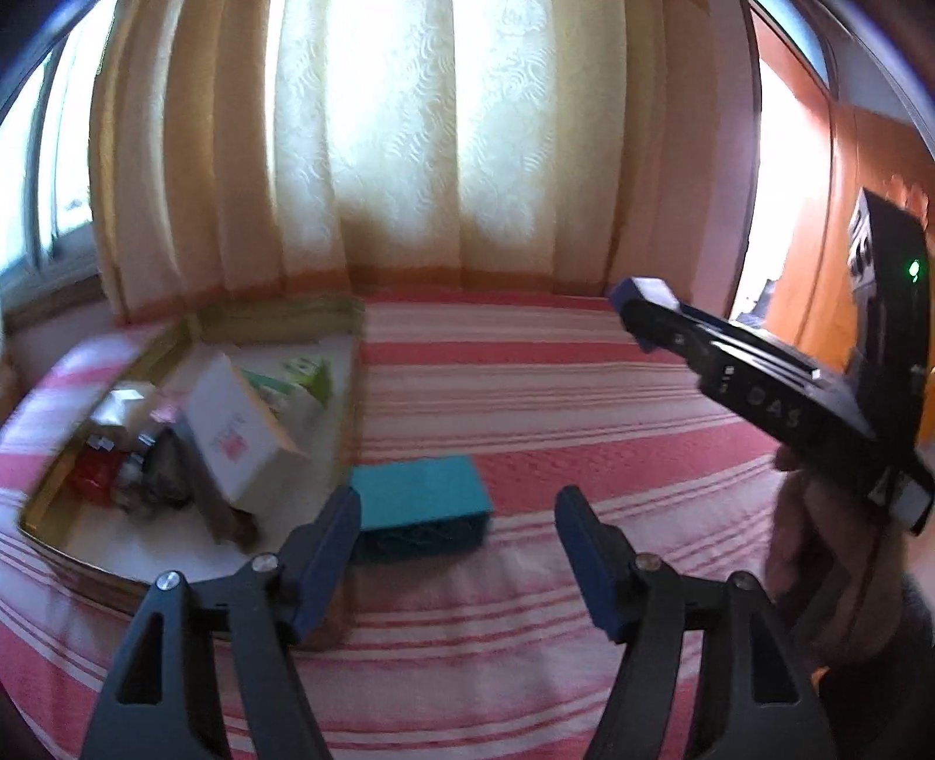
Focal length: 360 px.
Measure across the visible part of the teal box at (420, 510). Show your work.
Physical size ≈ 4.7 cm
Edge pixels: (415, 460), (426, 555)
Apparent size = √((426 − 415)² + (555 − 460)²) = 96 px
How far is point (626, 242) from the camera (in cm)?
51.7
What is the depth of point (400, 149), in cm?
37.1
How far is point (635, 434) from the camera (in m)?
0.257
